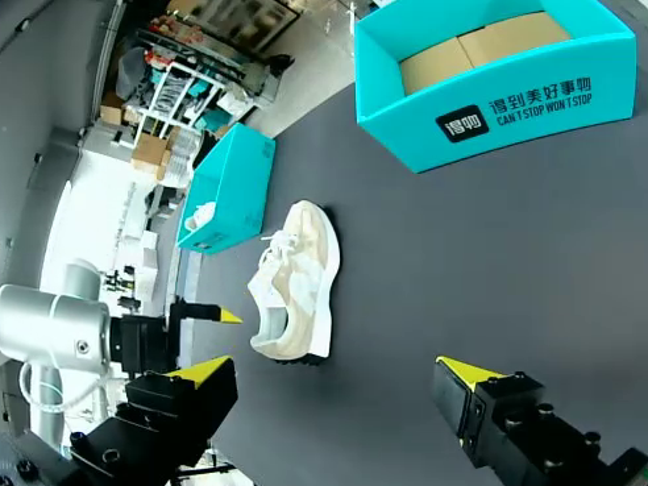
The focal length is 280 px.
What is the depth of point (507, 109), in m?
0.238
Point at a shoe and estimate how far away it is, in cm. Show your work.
Pixel: (289, 286)
Opposite edges: (254, 276), (331, 285)
Size in pixels = sqrt((331 - 254)^2 + (285 - 276)^2) = 78 px
Physical size: about 12.6 cm
Distance from the camera = focal length * physical size / size in pixels = 280 * 12.6 / 78 = 45.2 cm
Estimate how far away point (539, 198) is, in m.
0.262
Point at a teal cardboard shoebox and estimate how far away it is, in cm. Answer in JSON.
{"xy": [480, 74], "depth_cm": 20.2}
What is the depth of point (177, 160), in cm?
244.4
